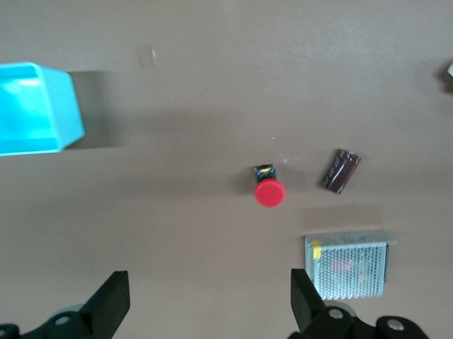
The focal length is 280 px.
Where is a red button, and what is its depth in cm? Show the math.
Position in the image: (270, 192)
Edges: (255, 192), (284, 192)
Span in the image = 284 - 255 = 29 px
Actual span ~ 3.8 cm
Depth = focal length * actual span / span in the image = 280 * 3.8 / 29 = 36.7 cm
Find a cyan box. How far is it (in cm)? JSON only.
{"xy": [39, 113], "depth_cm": 40.5}
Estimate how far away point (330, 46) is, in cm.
36.0
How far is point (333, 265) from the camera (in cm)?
42.7
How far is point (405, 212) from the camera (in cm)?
42.9
